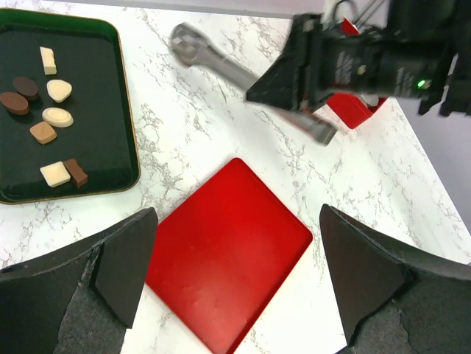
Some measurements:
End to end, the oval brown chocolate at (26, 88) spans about 38 millimetres.
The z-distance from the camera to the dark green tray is 435 millimetres.
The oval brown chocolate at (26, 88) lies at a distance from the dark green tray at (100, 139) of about 118 millimetres.
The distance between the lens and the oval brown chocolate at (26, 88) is 403 millimetres.
